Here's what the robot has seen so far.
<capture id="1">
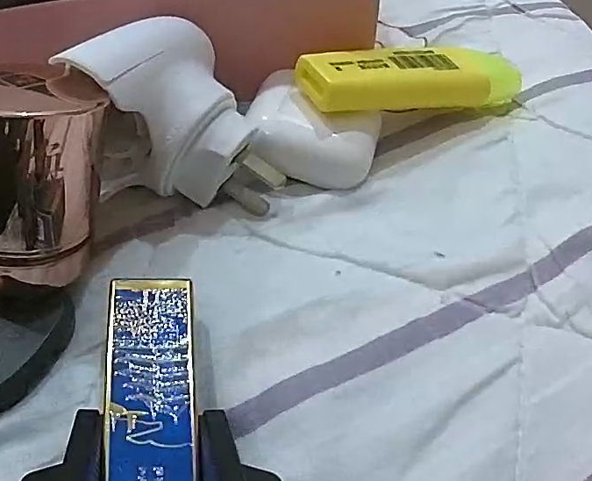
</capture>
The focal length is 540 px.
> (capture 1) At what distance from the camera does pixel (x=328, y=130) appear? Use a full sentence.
From where the picture was taken, pixel (x=328, y=130) is about 16.2 cm away.
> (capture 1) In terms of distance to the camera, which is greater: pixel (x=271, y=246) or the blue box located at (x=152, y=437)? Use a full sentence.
Depth comparison of pixel (x=271, y=246) and the blue box located at (x=152, y=437): the farther is pixel (x=271, y=246).
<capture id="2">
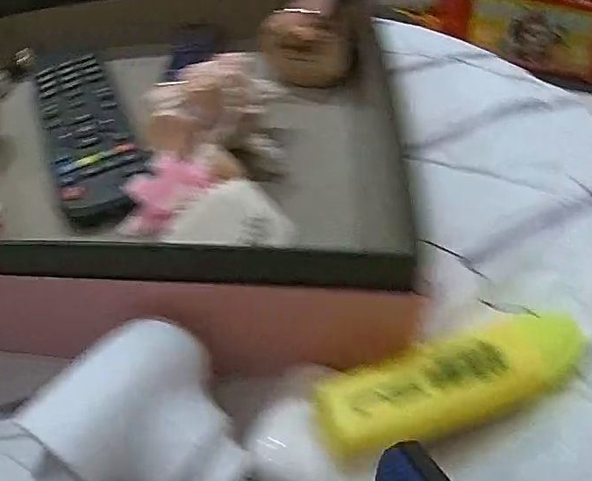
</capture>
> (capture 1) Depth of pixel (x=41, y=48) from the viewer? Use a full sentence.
The z-distance from the camera to pixel (x=41, y=48) is 16.9 cm.
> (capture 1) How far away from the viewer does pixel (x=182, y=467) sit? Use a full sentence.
In camera coordinates, pixel (x=182, y=467) has a depth of 9.6 cm.
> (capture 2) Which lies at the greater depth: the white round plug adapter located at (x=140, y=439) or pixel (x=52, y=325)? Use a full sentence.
Between pixel (x=52, y=325) and the white round plug adapter located at (x=140, y=439), the one that lies farther from the camera is pixel (x=52, y=325).
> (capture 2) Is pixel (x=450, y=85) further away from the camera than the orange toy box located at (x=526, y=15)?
No
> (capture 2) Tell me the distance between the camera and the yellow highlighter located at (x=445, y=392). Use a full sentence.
The distance from the camera to the yellow highlighter located at (x=445, y=392) is 14.3 cm.
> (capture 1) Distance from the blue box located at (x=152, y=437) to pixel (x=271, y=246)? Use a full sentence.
Taking depth into account, pixel (x=271, y=246) and the blue box located at (x=152, y=437) are 6.8 cm apart.
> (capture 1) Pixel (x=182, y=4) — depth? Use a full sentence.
Pixel (x=182, y=4) has a depth from the camera of 16.3 cm.
